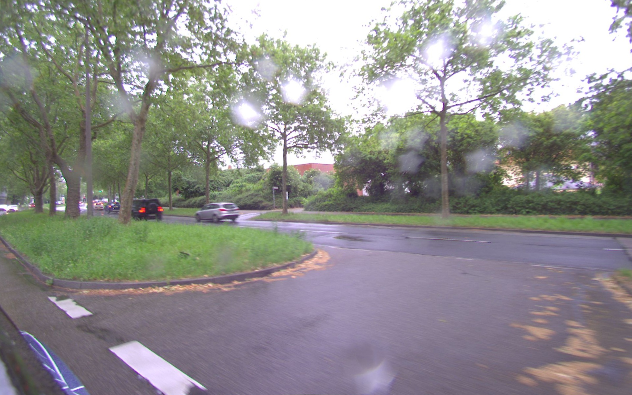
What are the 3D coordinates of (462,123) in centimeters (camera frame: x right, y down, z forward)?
(1134, -528, 2465)

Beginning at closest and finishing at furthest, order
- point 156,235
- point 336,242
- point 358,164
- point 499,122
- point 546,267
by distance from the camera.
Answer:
point 546,267 → point 156,235 → point 336,242 → point 499,122 → point 358,164

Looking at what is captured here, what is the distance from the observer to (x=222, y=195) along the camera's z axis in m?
49.7

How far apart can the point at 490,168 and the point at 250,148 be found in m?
22.5

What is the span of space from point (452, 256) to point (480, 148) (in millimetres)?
15419

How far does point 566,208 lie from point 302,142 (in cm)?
1720

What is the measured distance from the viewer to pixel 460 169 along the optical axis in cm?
2674

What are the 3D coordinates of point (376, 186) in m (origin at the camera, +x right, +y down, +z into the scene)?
(6.85, -0.98, 34.37)

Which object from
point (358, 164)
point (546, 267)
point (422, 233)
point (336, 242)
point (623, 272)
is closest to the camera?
point (623, 272)

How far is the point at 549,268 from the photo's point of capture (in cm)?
731

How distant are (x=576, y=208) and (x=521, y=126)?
5324 millimetres

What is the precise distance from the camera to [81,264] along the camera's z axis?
6599 millimetres

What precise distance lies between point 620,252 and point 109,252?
1306 centimetres

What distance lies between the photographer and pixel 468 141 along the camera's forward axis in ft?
72.8

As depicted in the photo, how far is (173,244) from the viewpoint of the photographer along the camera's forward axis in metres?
8.52

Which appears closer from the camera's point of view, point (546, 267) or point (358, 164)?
point (546, 267)

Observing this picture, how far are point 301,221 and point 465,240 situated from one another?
40.5 ft

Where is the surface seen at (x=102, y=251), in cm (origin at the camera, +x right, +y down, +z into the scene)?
(-474, 122, 745)

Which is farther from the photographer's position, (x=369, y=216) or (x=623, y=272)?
(x=369, y=216)

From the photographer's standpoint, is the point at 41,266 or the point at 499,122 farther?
the point at 499,122

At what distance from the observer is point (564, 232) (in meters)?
13.1

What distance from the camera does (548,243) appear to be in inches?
435

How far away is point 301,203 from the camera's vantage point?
39881mm
